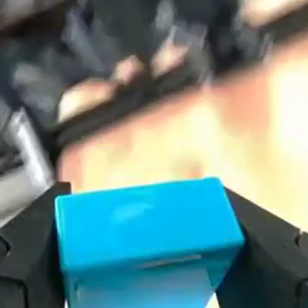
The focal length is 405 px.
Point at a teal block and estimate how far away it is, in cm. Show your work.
Position in the image: (148, 245)
Opposite edges: (63, 277), (239, 251)
Span in the image = √((239 − 63)² + (277 − 251)²) = 178 px
True span ≈ 3.4 cm
Depth = focal length × true span / span in the image = 405 × 3.4 / 178 = 7.7 cm
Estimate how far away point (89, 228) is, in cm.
7.6
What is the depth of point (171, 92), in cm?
72.0
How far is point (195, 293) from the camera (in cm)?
9.2
